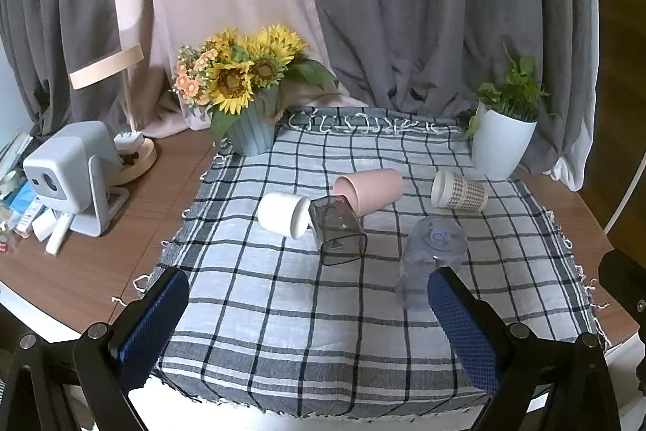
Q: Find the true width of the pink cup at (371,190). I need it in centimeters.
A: 7 cm
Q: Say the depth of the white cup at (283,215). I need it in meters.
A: 0.41 m
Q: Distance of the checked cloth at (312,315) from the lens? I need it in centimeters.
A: 35 cm
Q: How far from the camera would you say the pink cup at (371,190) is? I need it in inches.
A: 18 in
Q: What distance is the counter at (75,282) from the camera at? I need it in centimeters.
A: 37 cm
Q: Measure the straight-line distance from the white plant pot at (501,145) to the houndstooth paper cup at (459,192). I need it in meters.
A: 0.18 m
